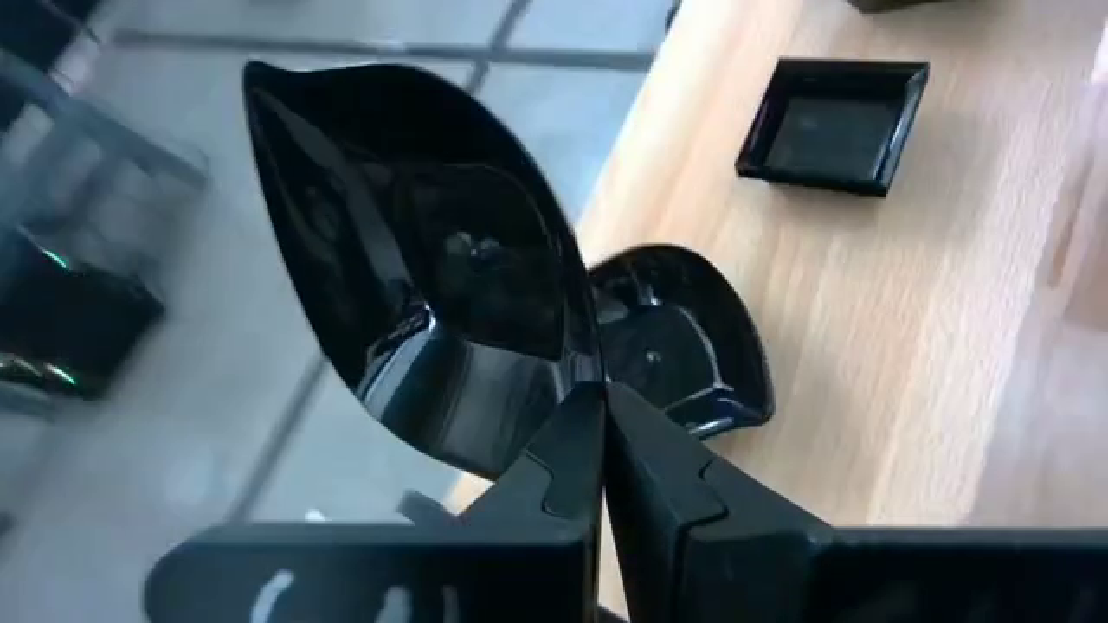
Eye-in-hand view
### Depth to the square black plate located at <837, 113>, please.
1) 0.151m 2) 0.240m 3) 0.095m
2

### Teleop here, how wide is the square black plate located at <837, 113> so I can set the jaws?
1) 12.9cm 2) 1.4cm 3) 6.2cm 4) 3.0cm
3

